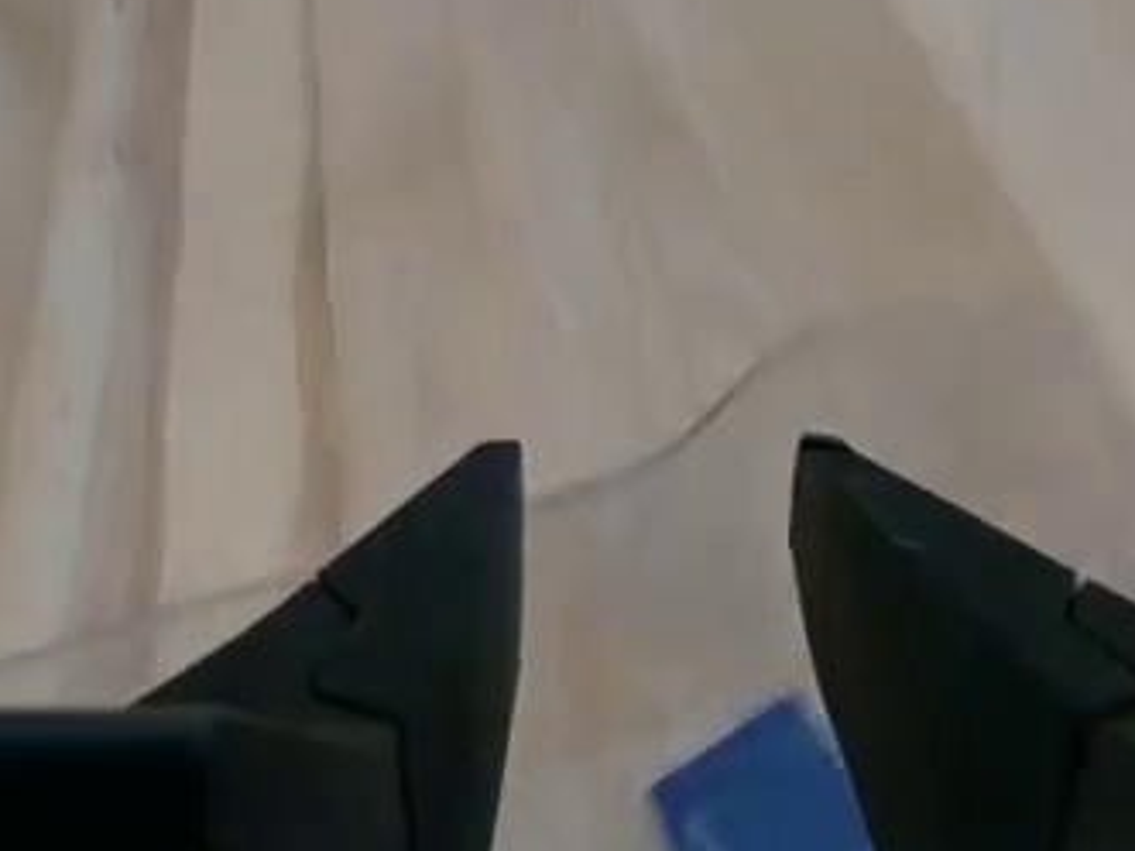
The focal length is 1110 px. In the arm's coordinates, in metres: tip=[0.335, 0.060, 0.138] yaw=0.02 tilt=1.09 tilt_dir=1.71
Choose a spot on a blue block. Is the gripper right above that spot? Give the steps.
Blue block: pixel (759, 814)
Going straight down, the gripper lands at: (755, 830)
Gap right in the picture ≈ 0.001 m
Gap up in the picture ≈ 0.003 m
Picture right, in the arm's axes = (cos(yaw), sin(yaw)) = (cos(0.02), sin(0.02)) = (1.000, 0.020)
Picture up, in the arm's axes = (-sin(yaw), cos(yaw)) = (-0.020, 1.000)
Move = gap right × picture right + gap up × picture up = 0.001 × (1.000, 0.020) + 0.003 × (-0.020, 1.000) = (0.001, 0.003) m
Goal = tip + move = (0.335, 0.060) + (0.001, 0.003) = (0.336, 0.063) m
Distance to move = √(0.001² + 0.003²) = 0.003 m
Lined up (within 0.02 m)? 0.003 < 0.02, so yes
